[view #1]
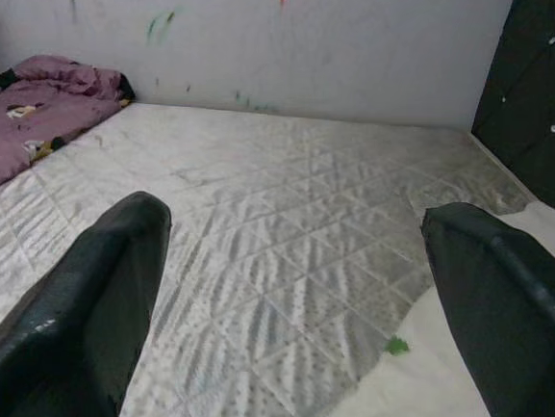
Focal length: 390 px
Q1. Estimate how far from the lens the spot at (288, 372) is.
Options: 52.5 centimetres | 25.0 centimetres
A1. 52.5 centimetres

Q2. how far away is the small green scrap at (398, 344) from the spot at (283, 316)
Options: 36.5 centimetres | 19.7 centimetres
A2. 19.7 centimetres

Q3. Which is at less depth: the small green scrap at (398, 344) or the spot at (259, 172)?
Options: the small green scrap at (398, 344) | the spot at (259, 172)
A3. the small green scrap at (398, 344)

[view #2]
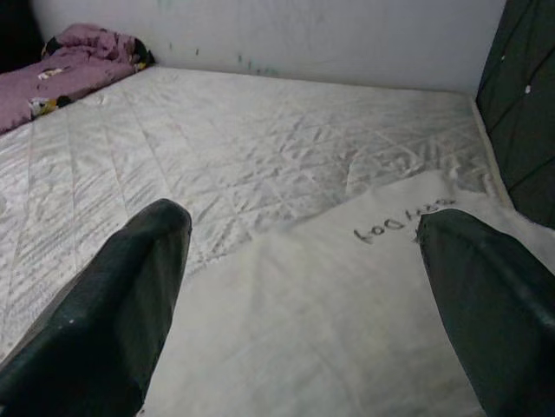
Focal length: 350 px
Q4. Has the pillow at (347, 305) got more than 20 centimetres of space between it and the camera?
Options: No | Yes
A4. Yes

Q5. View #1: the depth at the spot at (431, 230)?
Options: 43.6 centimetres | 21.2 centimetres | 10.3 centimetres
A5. 10.3 centimetres

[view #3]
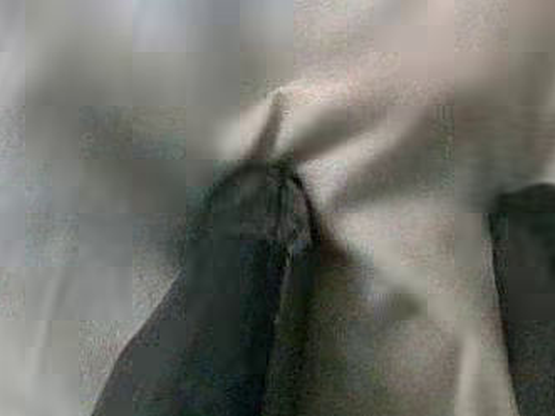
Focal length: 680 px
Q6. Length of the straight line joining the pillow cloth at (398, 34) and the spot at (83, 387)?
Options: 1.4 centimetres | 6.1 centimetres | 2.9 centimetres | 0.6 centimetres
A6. 6.1 centimetres

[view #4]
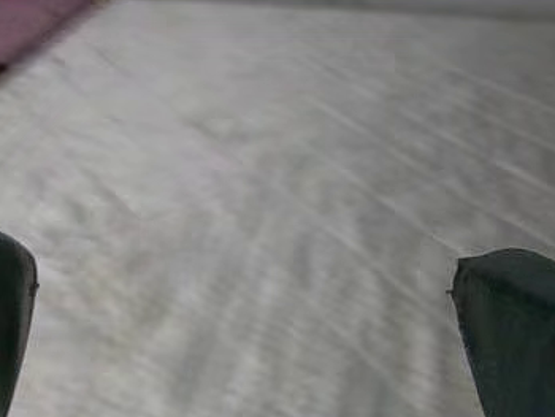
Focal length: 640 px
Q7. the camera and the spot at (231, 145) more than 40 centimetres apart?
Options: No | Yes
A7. Yes

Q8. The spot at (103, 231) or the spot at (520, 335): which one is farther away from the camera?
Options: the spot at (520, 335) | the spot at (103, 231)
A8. the spot at (103, 231)

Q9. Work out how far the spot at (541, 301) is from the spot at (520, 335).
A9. 0.7 centimetres

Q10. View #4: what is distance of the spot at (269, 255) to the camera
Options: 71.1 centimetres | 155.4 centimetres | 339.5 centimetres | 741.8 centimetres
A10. 71.1 centimetres

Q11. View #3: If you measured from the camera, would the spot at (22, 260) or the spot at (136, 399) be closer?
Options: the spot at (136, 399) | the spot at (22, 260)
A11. the spot at (136, 399)

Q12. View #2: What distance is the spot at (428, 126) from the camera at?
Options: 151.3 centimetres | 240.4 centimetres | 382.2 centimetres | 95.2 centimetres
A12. 95.2 centimetres

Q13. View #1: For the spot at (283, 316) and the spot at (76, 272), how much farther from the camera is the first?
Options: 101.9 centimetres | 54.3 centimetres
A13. 54.3 centimetres

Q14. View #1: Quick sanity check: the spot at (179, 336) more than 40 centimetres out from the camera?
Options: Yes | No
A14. Yes

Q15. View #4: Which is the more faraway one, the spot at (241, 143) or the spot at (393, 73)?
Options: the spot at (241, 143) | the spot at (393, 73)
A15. the spot at (393, 73)

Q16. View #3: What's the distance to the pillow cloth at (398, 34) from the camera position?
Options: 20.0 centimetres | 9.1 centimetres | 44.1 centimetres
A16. 9.1 centimetres

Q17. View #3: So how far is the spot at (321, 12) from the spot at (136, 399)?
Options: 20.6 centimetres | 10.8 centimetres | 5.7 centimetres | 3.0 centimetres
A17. 5.7 centimetres

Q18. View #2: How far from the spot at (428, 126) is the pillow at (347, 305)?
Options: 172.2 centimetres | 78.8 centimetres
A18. 78.8 centimetres

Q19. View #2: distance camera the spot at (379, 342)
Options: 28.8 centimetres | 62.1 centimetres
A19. 28.8 centimetres

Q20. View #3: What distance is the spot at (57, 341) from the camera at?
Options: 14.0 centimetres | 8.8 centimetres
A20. 8.8 centimetres

